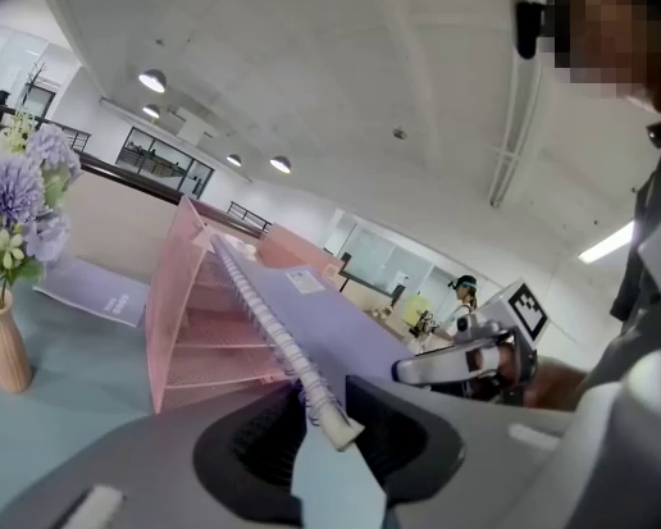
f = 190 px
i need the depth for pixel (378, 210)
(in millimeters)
4119 mm
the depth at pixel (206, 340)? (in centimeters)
19.5 cm
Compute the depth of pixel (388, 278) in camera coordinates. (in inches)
196.9 in
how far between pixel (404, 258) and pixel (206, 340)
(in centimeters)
521.2 cm
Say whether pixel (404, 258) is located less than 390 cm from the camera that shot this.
no
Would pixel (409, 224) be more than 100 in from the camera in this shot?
yes
